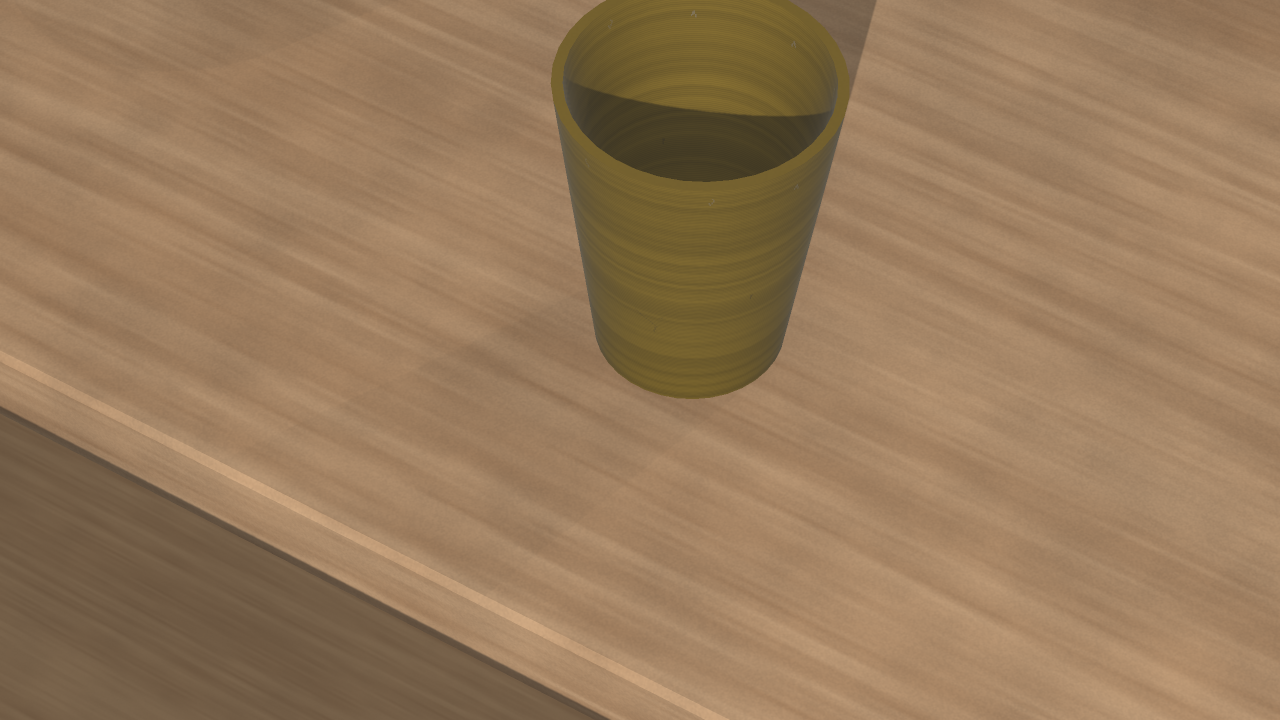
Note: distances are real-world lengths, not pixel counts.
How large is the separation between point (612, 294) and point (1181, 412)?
0.16 metres

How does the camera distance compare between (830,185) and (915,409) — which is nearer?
(915,409)

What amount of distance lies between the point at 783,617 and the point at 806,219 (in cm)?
10.2

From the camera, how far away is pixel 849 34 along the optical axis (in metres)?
0.90

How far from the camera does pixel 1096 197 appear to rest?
857 mm

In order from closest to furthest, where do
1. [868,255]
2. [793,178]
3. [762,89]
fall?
[793,178] < [762,89] < [868,255]

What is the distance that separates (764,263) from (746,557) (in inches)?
3.04

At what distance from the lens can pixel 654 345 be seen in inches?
31.02

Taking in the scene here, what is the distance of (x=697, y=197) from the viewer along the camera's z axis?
2.391ft

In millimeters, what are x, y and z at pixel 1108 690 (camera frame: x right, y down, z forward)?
(118, 83, 749)

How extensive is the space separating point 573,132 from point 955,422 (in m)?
0.14

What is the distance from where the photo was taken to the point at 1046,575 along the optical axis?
0.77 meters

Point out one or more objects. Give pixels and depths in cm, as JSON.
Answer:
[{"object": "cup", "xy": [700, 118], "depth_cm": 80.2}]

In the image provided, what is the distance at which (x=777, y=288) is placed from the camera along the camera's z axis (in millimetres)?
777

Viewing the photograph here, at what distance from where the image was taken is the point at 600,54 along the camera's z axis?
0.77 m

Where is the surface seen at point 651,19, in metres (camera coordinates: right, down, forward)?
(0.003, -0.089, 0.777)

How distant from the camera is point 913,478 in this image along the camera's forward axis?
0.79 metres

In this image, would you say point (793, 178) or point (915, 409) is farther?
point (915, 409)
